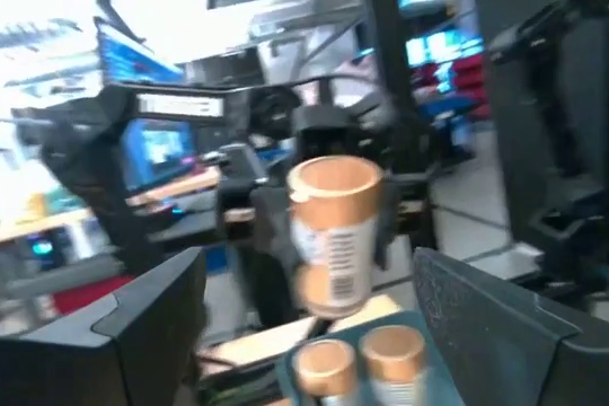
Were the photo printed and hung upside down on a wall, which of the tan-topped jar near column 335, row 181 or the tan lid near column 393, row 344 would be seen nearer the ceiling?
The tan lid.
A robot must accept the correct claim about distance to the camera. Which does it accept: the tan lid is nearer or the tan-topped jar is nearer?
The tan-topped jar is nearer.
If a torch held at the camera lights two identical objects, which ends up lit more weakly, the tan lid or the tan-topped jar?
The tan lid.
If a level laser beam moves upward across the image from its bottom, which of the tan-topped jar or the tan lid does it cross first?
The tan lid.
